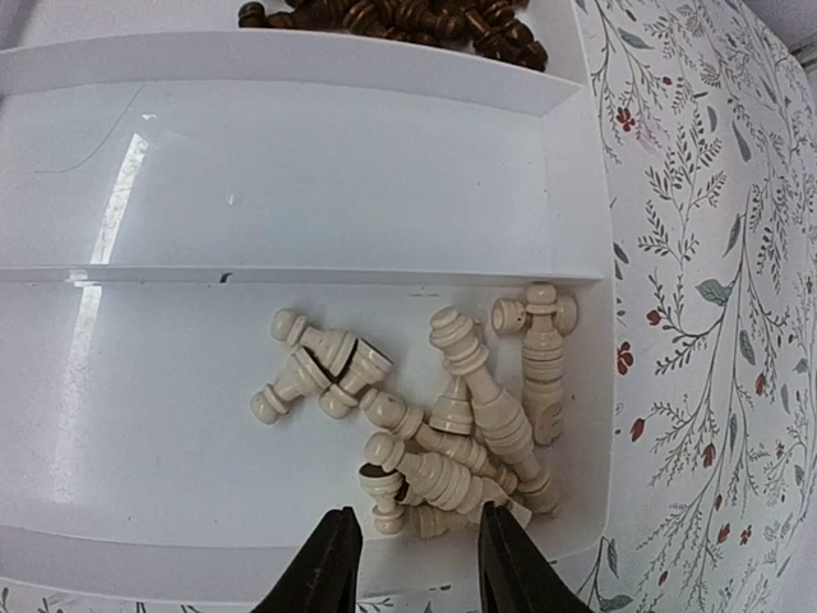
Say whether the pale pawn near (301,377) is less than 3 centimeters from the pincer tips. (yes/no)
No.
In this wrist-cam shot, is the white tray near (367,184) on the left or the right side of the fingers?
Left, that's it.
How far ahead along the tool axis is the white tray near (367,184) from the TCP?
98 millimeters ahead.
